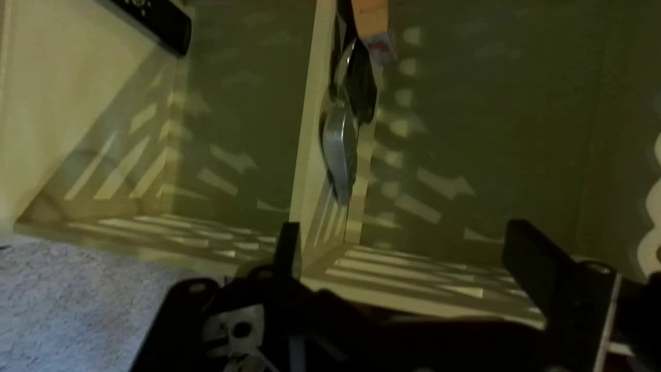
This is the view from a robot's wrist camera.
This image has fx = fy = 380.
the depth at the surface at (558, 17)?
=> Approx. 48.4cm
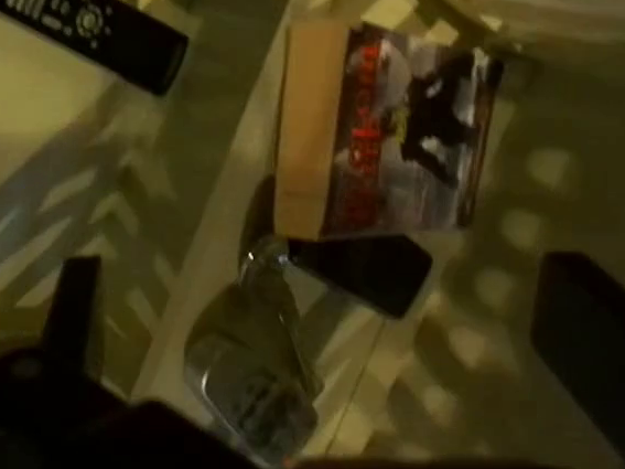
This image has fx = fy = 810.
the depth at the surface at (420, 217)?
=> Approx. 47.5cm
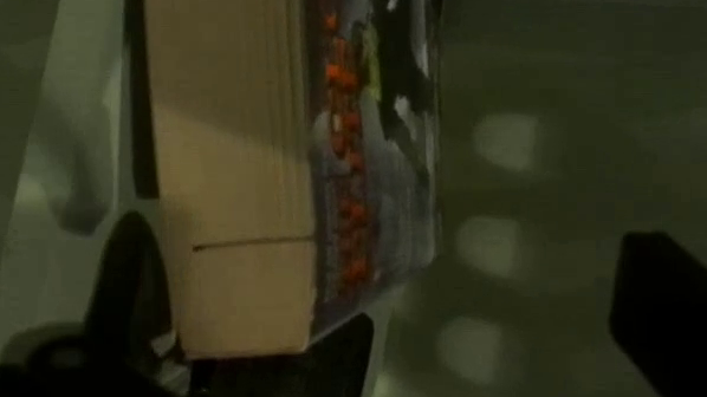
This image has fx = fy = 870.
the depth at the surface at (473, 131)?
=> Approx. 37.1cm
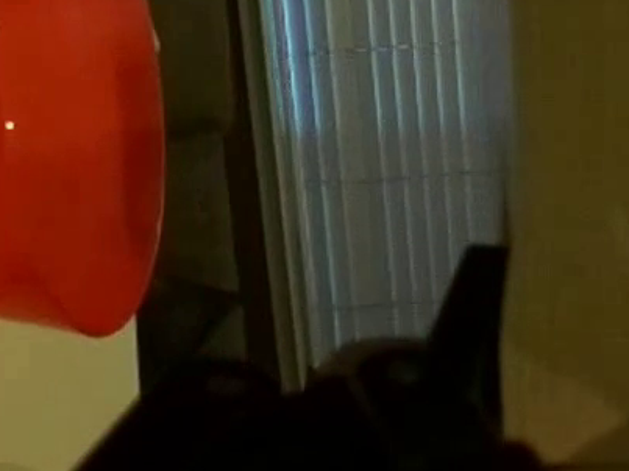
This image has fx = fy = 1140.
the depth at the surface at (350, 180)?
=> Approx. 247.3cm
